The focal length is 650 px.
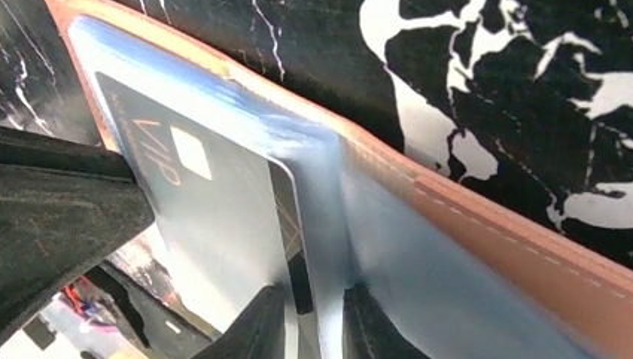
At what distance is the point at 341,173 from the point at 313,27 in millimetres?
26

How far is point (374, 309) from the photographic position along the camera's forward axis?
12.2 centimetres

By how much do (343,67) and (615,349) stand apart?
58 millimetres

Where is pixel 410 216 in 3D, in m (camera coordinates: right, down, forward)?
(0.015, 0.006, 0.105)

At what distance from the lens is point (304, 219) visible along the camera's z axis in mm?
122

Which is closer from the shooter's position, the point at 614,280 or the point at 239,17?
the point at 614,280

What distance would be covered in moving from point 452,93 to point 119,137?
90 millimetres

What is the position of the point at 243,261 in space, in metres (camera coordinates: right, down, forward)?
(-0.017, 0.019, 0.150)

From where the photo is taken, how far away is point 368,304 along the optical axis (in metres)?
0.12

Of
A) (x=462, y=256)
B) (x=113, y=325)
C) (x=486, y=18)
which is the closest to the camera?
(x=486, y=18)

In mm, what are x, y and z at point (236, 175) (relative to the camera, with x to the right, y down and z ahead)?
(-16, -1, 128)

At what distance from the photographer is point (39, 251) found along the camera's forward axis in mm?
145

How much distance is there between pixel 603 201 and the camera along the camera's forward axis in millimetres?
83

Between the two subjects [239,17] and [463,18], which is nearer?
[463,18]

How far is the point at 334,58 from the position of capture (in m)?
0.10

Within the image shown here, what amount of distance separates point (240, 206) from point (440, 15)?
0.217ft

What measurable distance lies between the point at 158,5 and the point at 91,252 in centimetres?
6.3

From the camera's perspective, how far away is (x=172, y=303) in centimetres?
31.2

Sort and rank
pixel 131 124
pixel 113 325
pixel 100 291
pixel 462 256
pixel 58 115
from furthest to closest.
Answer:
pixel 113 325, pixel 100 291, pixel 58 115, pixel 131 124, pixel 462 256

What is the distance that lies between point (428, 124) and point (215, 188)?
0.184ft

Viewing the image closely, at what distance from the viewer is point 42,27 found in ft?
0.57

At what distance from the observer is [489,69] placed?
82 millimetres
